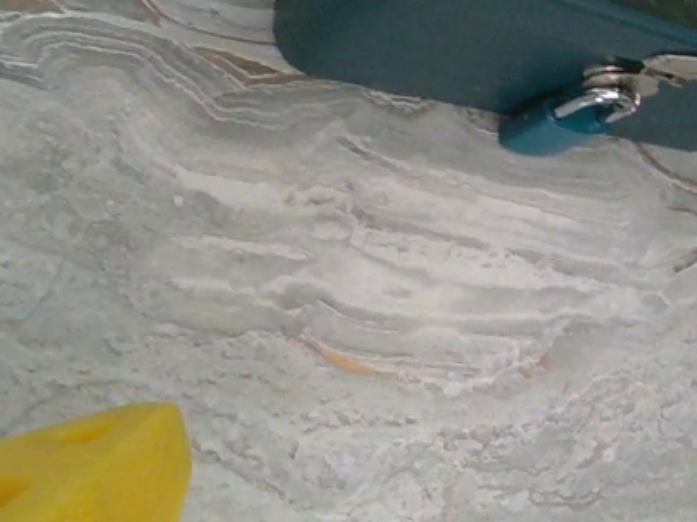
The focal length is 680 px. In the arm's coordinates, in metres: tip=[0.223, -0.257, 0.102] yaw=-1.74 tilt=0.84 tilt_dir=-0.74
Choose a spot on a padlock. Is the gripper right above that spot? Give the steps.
Padlock: pixel (570, 119)
Where the gripper would land: (276, 400)
Gap right in the picture ≈ 0.072 m
Gap up in the picture ≈ 0.077 m
Picture right, in the arm's axes = (cos(yaw), sin(yaw)) = (cos(-1.74), sin(-1.74)) = (-0.168, -0.986)
Picture up, in the arm's axes = (-sin(yaw), cos(yaw)) = (0.986, -0.168)
Move = gap right · picture right + gap up · picture up = 0.072 · (-0.168, -0.986) + 0.077 · (0.986, -0.168) = (0.064, -0.084) m
Goal = tip + move = (0.223, -0.257) + (0.064, -0.084) = (0.287, -0.341) m
Distance to move = √(0.064² + (-0.084)²) = 0.106 m
Lined up (within 0.02 m)? 0.106 ≥ 0.02, so no
